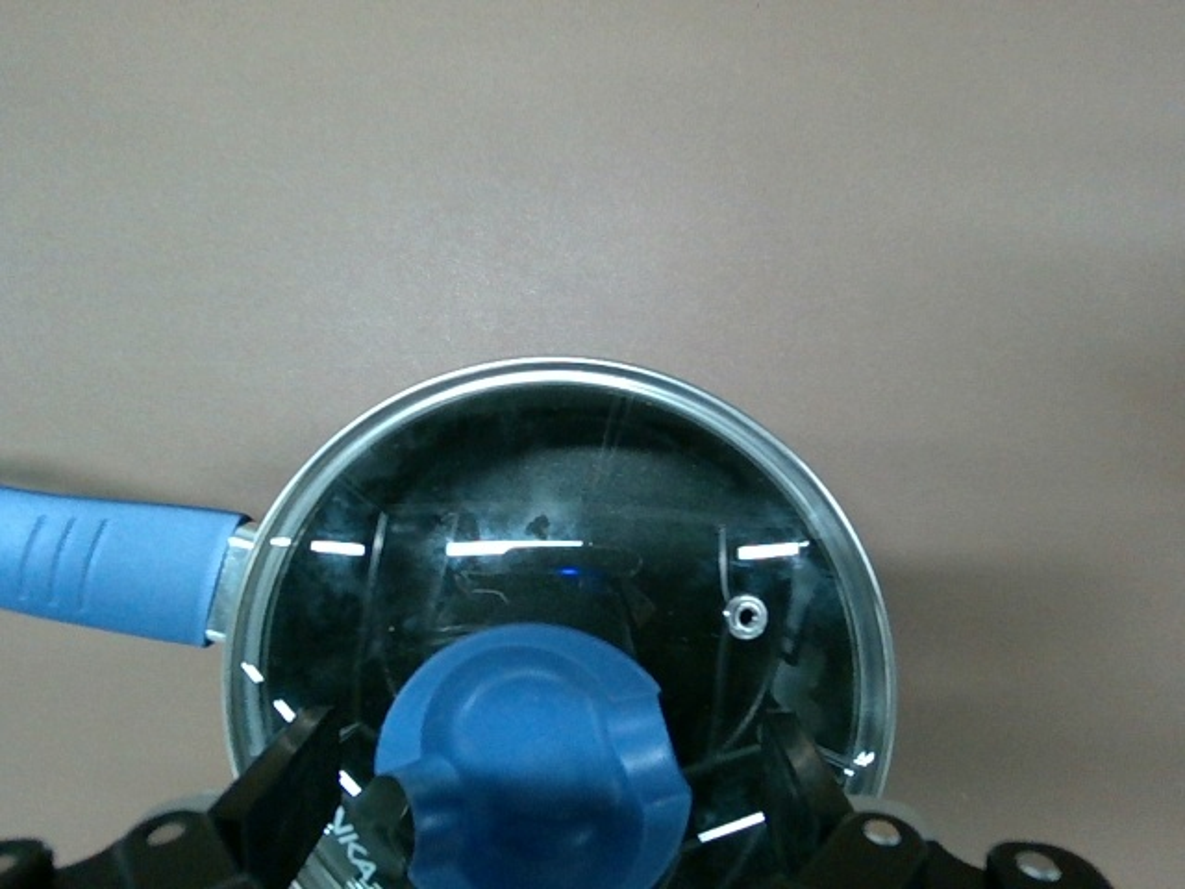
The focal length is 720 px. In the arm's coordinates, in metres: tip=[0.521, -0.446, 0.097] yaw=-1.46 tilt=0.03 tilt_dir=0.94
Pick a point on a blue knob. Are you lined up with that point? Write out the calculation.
Blue knob: at (537, 743)
Spot straight below the gripper: (553, 723)
Offset right in the picture ≈ 0.000 m
Offset up in the picture ≈ 0.011 m (measured in the arm's xy plane; from this camera angle, the point appears below the landing spot)
Picture right, in the arm's axes = (cos(yaw), sin(yaw)) = (cos(-1.46), sin(-1.46)) = (0.111, -0.994)
Picture up, in the arm's axes = (-sin(yaw), cos(yaw)) = (0.994, 0.111)
Move = offset right × picture right + offset up × picture up = 0.000 × (0.111, -0.994) + 0.011 × (0.994, 0.111) = (0.011, 0.001) m
Target = tip + move = (0.521, -0.446) + (0.011, 0.001) = (0.532, -0.445) m
Length of the move = √(0.011² + 0.001²) = 0.011 m
Lined up (within 0.02 m)? 0.011 < 0.02, so yes
